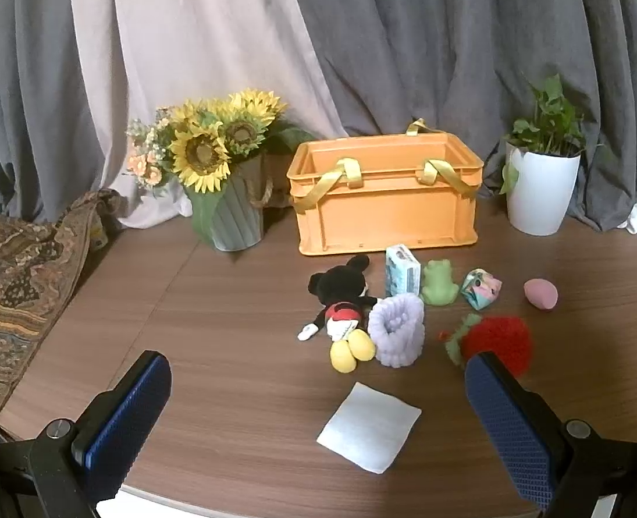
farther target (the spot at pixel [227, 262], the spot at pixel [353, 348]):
The spot at pixel [227, 262].
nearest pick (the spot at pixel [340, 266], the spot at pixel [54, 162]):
The spot at pixel [340, 266].
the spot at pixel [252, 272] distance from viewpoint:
559 millimeters.
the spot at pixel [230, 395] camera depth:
368 millimeters.
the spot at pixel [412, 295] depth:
392 millimeters.
